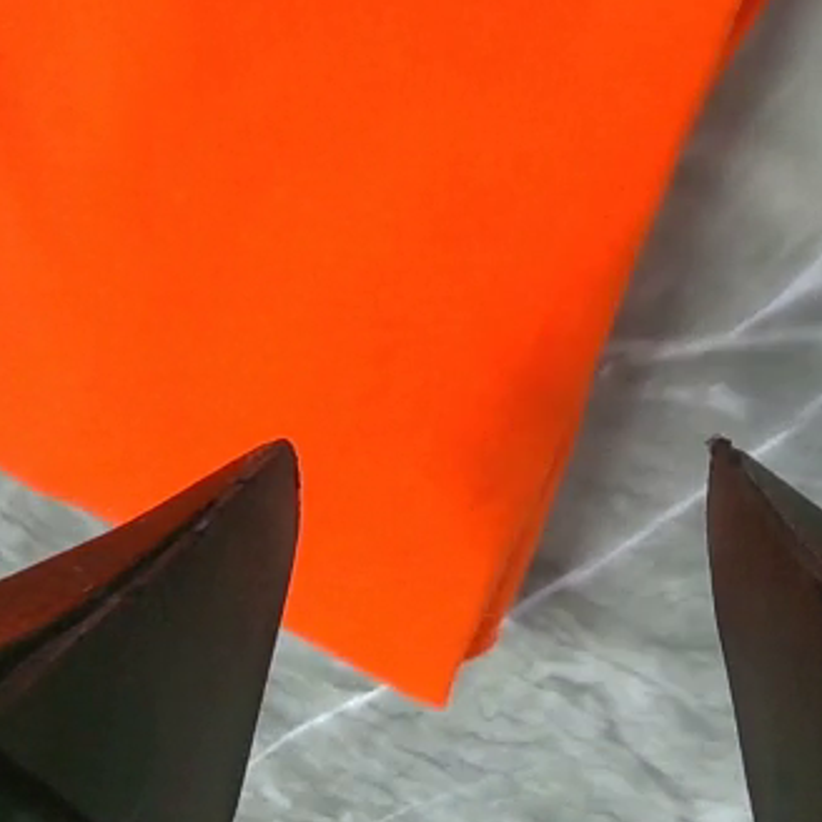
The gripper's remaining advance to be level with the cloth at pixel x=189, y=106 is 3 inches.
